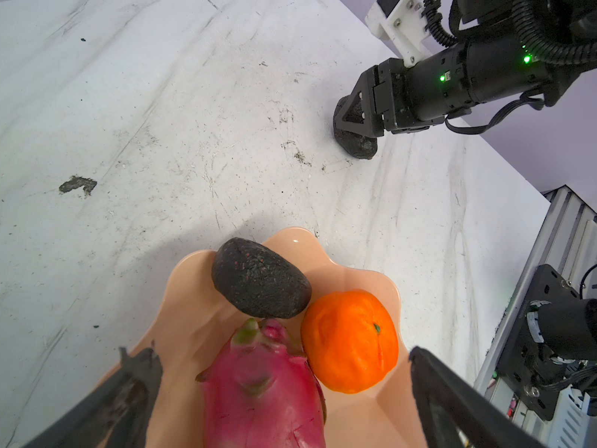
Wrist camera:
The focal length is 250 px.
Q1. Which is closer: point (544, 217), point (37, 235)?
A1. point (37, 235)

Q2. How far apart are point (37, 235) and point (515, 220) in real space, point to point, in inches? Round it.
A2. 25 in

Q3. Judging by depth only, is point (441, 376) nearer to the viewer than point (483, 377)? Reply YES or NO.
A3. YES

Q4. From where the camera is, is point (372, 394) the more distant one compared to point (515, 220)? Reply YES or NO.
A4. NO

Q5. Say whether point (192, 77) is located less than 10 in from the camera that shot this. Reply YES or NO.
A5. NO

